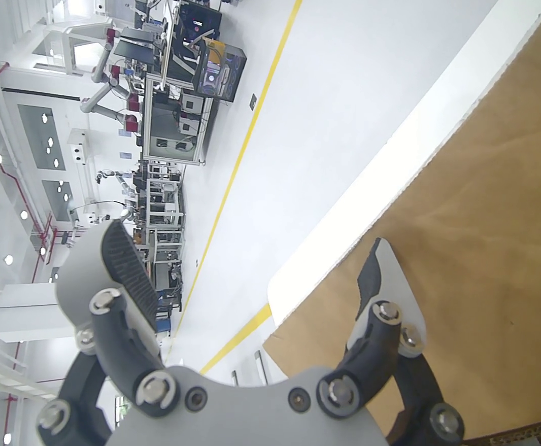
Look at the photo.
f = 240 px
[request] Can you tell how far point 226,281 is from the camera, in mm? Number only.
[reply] 2673
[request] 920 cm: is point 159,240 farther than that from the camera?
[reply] No.
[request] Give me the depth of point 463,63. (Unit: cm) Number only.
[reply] 27.8
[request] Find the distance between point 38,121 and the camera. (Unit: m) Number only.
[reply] 5.222
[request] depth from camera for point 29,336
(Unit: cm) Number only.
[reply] 418.0
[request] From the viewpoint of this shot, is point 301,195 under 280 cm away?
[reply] Yes.
